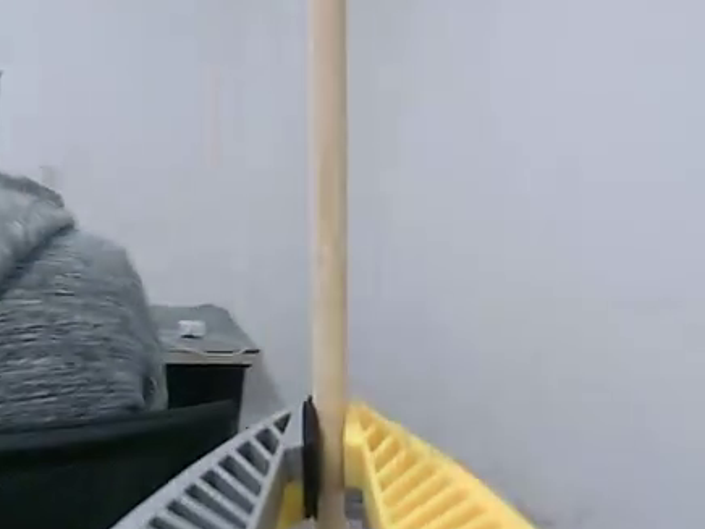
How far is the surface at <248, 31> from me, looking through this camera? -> 5.9 feet
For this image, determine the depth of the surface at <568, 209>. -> 3.6 feet
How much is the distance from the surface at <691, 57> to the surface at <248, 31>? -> 3.8 feet
